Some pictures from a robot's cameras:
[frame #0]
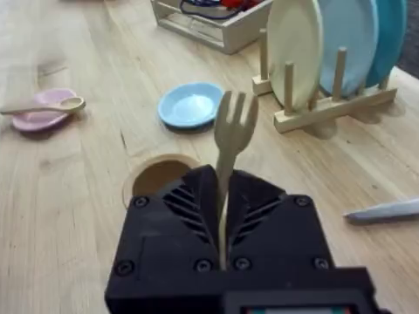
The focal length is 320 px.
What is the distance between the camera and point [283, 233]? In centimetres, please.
around 12.3 cm
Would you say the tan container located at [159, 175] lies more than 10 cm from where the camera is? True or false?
true
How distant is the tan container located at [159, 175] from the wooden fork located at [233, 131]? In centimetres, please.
around 7.4 cm
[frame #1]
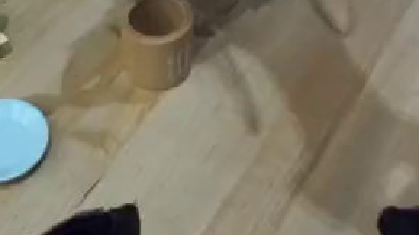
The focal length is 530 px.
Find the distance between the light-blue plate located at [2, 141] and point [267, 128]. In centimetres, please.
around 21.6 cm
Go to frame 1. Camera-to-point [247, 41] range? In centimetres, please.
around 49.5 cm
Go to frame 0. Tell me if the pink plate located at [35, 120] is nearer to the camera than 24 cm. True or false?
false
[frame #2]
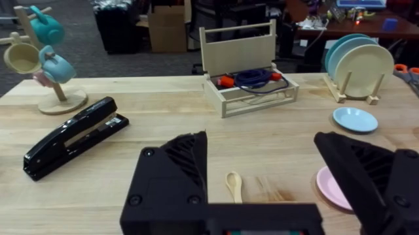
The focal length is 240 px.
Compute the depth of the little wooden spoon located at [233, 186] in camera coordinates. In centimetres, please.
around 36.0 cm
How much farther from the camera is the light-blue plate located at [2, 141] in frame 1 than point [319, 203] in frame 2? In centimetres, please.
7.8 cm
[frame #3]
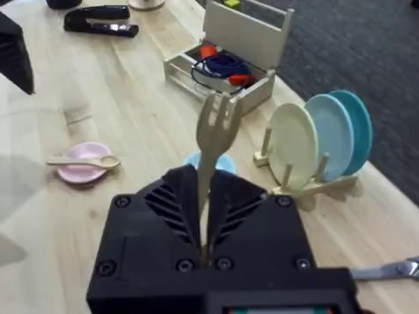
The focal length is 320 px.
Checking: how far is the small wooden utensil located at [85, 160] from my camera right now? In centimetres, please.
around 46.7 cm
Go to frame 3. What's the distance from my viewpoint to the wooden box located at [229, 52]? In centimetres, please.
around 61.0 cm
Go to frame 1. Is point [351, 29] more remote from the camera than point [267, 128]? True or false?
true
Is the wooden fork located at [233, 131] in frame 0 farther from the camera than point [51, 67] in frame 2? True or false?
false
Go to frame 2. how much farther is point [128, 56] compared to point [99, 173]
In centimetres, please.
around 269.5 cm
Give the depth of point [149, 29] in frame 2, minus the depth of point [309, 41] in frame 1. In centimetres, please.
252.9 cm
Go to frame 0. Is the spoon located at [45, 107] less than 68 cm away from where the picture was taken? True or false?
true
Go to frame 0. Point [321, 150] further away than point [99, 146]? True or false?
false
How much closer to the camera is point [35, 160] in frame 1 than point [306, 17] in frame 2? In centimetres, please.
107.1 cm
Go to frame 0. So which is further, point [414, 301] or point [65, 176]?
point [65, 176]
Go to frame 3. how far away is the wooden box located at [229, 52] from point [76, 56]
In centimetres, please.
around 34.4 cm
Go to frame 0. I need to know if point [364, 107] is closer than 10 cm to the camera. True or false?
false
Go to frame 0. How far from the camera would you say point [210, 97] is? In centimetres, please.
around 36.7 cm
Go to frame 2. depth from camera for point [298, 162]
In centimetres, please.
around 39.6 cm
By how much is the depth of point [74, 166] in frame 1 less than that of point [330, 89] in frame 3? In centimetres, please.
162.7 cm
